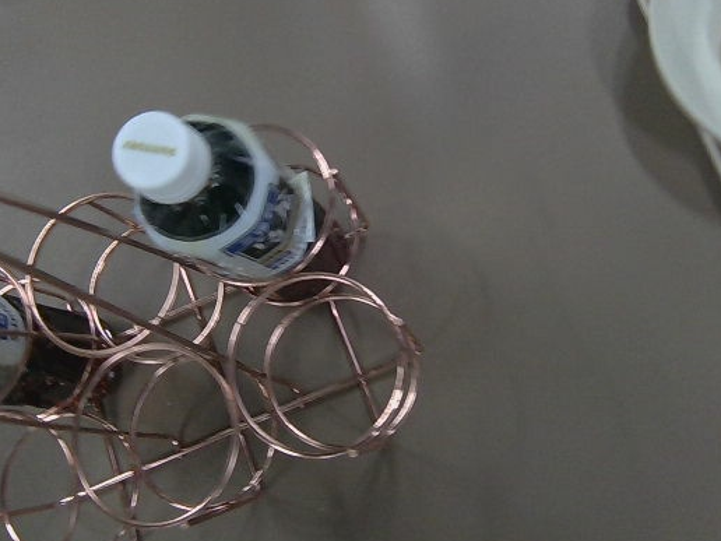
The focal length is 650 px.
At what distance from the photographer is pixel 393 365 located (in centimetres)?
39.3

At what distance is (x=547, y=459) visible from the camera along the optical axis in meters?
0.369

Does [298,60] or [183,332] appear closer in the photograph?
[183,332]

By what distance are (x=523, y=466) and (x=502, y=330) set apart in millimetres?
79

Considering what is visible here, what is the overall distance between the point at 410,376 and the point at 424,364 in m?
0.011

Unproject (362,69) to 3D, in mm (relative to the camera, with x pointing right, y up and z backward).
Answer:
(1, 136, -441)

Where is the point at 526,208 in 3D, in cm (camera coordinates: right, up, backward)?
(10.3, 3.8, -40.4)

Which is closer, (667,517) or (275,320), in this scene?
(667,517)

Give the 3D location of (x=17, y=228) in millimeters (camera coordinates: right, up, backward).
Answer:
(-236, 29, -451)

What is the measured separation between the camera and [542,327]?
38.6 cm

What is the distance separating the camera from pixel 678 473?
35.8cm

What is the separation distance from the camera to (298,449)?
1.286 feet

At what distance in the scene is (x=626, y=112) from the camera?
1.339 ft

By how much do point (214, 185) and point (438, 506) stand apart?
0.738 ft

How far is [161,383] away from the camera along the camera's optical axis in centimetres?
41.4

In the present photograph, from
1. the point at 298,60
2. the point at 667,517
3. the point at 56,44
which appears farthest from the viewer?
the point at 56,44

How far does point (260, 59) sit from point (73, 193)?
15.9cm

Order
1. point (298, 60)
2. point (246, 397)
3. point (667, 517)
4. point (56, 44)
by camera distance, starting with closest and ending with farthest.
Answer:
point (667, 517), point (246, 397), point (298, 60), point (56, 44)

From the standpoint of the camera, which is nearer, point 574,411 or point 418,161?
point 574,411

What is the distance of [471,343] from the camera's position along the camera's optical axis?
39.0cm

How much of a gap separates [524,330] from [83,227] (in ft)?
0.981

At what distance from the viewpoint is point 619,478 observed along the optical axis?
36.1cm

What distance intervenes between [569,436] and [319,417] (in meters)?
0.147
